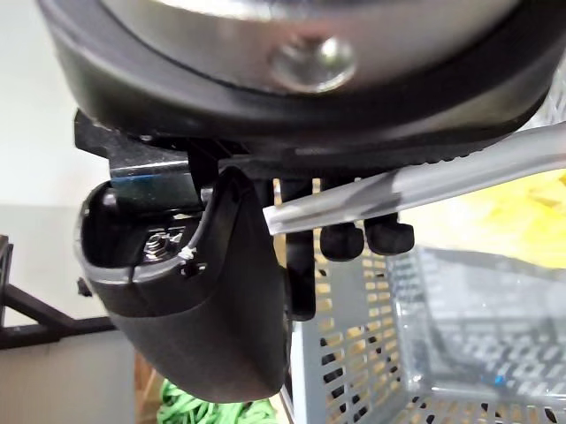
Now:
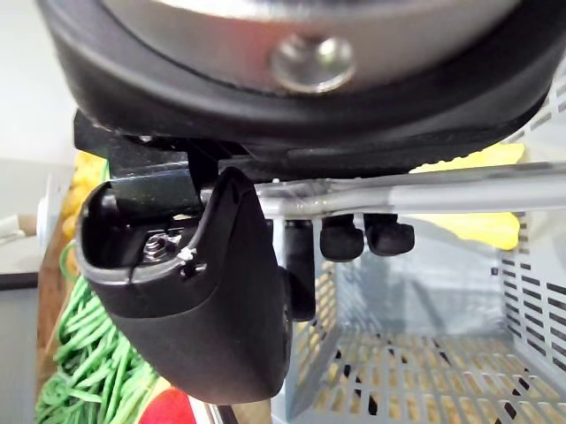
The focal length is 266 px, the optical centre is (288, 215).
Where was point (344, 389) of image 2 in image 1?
out of view
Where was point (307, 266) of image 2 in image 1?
on the gripper
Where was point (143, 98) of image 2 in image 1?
on the gripper
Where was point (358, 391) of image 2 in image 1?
out of view
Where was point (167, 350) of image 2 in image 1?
on the gripper
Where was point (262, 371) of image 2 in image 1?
on the gripper
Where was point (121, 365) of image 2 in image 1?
out of view
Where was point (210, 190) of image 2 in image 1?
on the gripper
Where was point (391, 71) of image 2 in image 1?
on the gripper
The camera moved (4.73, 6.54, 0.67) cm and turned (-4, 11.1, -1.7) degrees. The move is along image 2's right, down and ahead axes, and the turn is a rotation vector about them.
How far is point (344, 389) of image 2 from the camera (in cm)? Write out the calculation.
In image 1: out of view, so can't triangulate
Estimated depth ≈ 23.2 cm
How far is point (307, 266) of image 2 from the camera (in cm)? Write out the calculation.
In image 1: it moves with the camera, so can't triangulate
Estimated depth ≈ 11.7 cm
